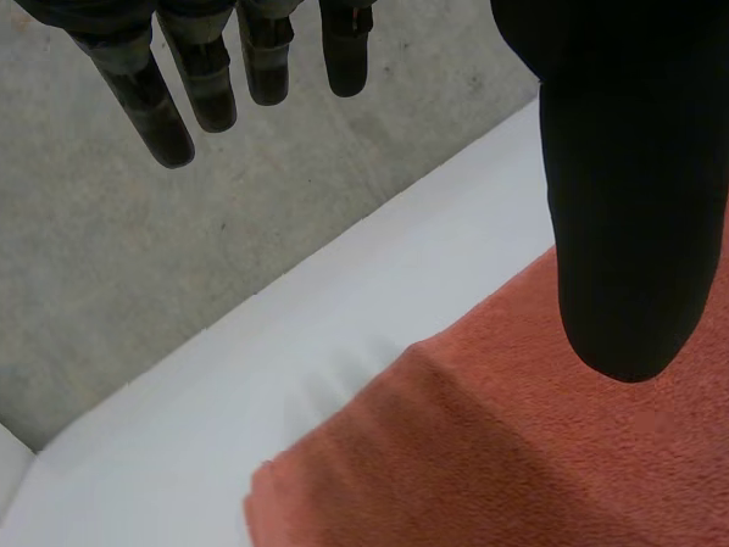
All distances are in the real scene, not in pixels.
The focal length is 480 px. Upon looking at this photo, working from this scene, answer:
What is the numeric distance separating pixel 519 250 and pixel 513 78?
0.463m

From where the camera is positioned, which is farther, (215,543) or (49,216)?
(49,216)

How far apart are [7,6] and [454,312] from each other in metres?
0.572

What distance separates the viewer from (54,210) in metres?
0.562

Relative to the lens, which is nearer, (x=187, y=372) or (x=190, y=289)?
(x=187, y=372)

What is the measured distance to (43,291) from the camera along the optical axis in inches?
22.57

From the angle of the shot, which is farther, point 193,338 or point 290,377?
point 193,338

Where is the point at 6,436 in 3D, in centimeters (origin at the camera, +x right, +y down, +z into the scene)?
(-42.7, 19.5, 56.2)

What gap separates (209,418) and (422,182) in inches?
17.17

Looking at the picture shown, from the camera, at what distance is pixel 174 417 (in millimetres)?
463

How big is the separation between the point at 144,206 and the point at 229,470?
38.2cm

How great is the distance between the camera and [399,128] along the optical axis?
687 millimetres

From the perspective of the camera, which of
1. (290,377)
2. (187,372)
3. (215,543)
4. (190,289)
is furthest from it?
(190,289)

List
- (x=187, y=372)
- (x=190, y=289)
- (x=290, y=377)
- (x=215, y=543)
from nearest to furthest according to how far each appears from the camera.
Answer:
(x=215, y=543) < (x=290, y=377) < (x=187, y=372) < (x=190, y=289)

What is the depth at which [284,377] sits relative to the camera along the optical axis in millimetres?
415

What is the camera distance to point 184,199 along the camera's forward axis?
23.92 inches

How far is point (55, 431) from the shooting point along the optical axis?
1.975 feet

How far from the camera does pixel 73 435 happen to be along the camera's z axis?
566 mm

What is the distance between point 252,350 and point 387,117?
380mm

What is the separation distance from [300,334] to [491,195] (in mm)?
245

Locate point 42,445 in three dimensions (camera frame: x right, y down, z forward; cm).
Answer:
(-40.7, 21.7, 59.5)

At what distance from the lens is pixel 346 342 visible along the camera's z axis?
0.407 m

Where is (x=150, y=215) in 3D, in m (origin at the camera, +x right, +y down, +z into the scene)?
(-0.268, -0.073, 0.598)
